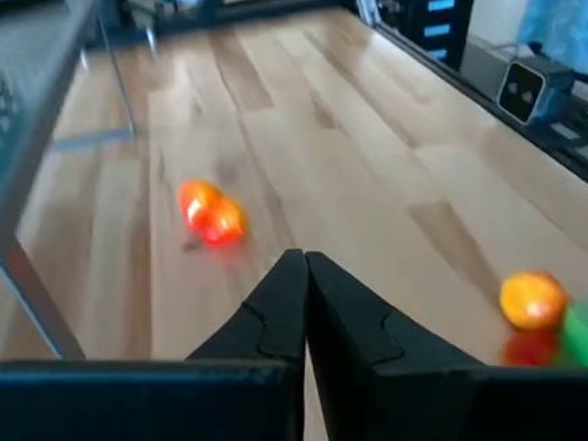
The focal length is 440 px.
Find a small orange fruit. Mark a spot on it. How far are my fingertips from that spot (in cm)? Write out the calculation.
Where the fingertips would meet: at (302, 278), depth: about 11.0 cm
Small orange fruit: at (533, 298), depth: about 22.2 cm
Ahead = object depth - fingertip depth = 22.2 - 11.0 = 11.2 cm
Right of the fingertips: about 12.9 cm
Down from the fingertips: about 3.0 cm
Total distance = sqrt(ahead^2 + right^2 + down^2) = sqrt(11.2^2 + 12.9^2 + 3.0^2) = 17.3 cm
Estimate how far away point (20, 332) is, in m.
0.266
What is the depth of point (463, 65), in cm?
87.5
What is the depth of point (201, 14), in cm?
71.3
